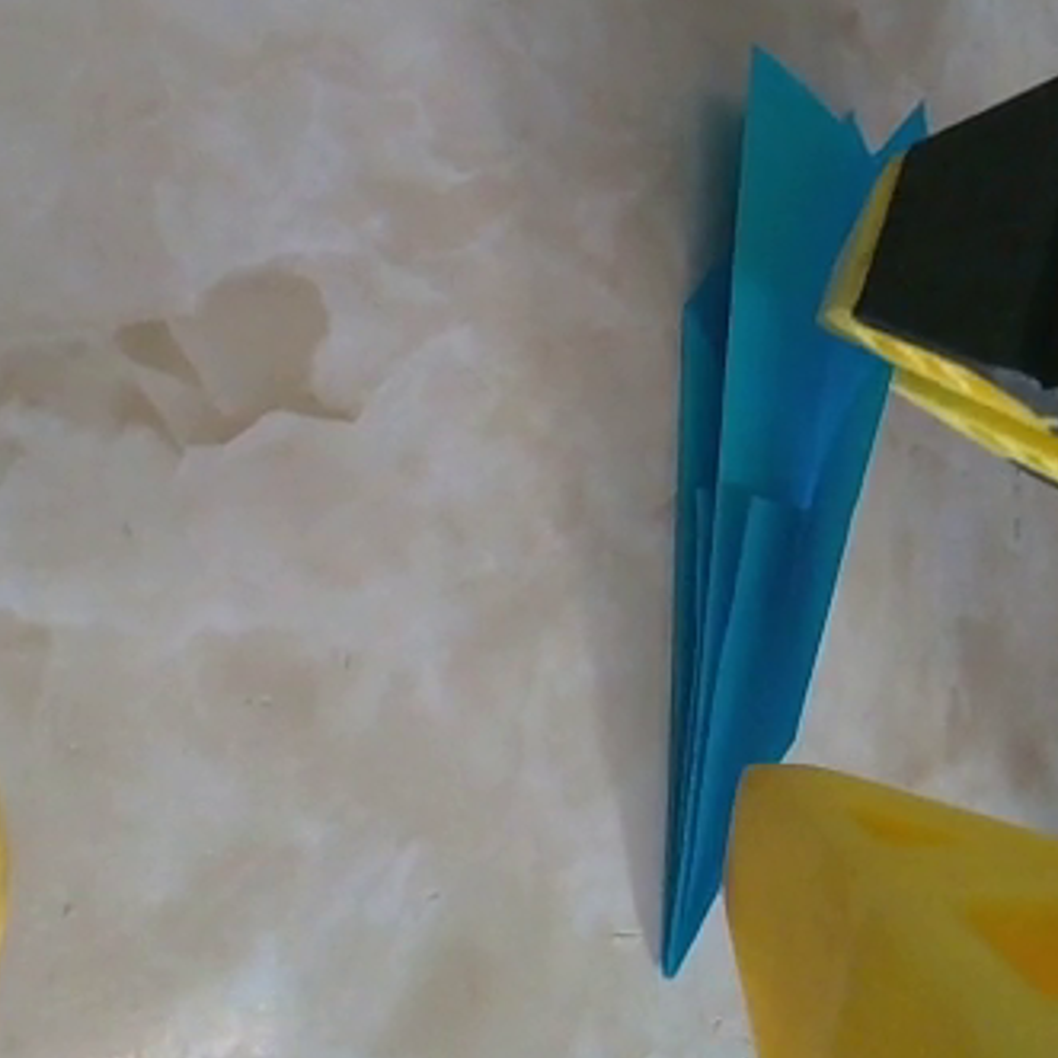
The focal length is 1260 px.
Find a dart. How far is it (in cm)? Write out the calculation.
Location: (778, 516)
Edges: (701, 929), (821, 103)
Size in pixels = √((821 - 701)² + (929 - 103)²) = 835 px
Physical size ≈ 18.7 cm
Depth = focal length × physical size / size in pixels = 1260 × 18.7 / 835 = 28.2 cm
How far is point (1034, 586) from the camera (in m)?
0.37
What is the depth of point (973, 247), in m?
0.22
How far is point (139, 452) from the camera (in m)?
0.19
